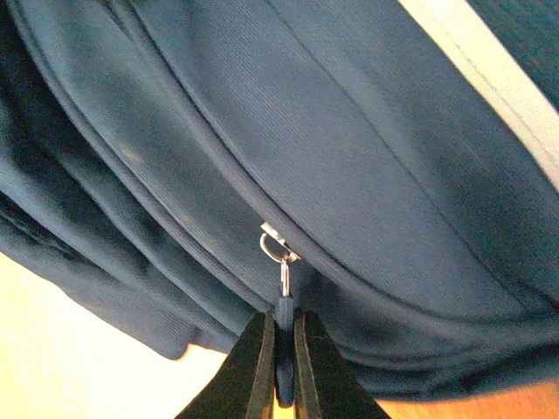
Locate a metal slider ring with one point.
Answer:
[276,245]

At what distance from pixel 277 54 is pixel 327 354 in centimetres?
6.6

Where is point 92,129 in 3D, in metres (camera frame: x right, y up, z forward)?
(-0.054, 0.023, 0.097)

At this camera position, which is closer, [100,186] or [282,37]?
[282,37]

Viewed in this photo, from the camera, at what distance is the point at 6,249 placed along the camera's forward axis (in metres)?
0.114

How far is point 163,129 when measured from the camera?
9.2cm

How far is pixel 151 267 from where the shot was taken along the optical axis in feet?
0.335

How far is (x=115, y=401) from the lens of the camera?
164mm

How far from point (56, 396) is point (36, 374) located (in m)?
0.015

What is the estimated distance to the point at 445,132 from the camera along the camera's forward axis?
3.08 inches

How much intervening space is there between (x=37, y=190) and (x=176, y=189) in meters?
0.045

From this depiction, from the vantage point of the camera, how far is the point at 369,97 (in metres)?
0.078

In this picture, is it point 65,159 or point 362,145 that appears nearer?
point 362,145

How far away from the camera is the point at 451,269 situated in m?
0.083

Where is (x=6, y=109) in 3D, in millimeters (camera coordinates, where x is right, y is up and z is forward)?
(-82, 30, 101)

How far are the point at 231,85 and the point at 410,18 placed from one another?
4.3cm

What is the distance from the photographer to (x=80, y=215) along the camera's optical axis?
0.335 ft
